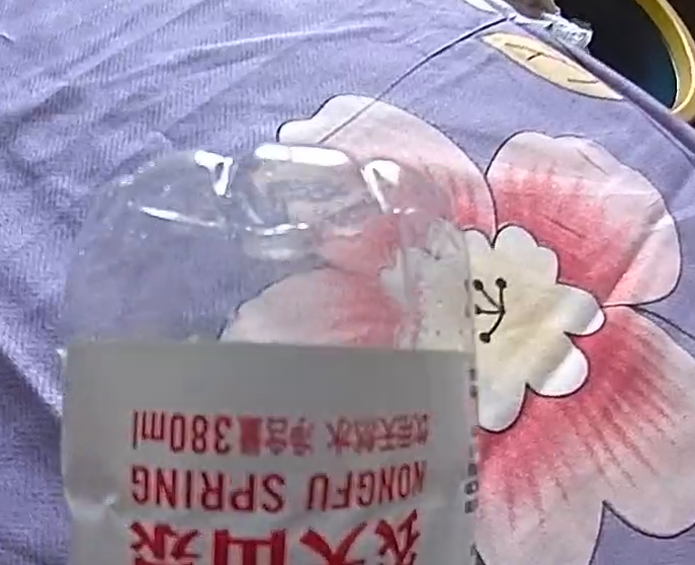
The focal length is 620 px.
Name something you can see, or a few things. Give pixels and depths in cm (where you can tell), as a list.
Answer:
- bin [676,33]: 36.3 cm
- crumpled clear plastic water bottle [271,499]

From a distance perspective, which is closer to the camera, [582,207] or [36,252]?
[36,252]

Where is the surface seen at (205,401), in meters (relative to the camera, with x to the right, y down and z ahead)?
(-0.017, 0.014, 0.072)

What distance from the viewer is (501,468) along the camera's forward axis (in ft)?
0.512

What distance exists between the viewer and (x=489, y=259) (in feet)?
0.607

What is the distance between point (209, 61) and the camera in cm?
20.3

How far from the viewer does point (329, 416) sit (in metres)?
0.075

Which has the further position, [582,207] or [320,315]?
[582,207]

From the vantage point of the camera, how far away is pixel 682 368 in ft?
0.598

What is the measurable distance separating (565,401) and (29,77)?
0.664 feet

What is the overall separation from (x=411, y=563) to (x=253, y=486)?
25mm

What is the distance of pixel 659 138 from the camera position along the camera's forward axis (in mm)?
229

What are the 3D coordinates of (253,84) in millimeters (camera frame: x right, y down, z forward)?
(-30, -67, 201)

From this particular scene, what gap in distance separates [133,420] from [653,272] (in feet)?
0.602

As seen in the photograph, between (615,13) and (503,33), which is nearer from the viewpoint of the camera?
(503,33)

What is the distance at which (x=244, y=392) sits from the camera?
7.3cm

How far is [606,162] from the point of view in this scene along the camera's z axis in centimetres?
21.6

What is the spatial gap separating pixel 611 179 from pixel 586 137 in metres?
0.019
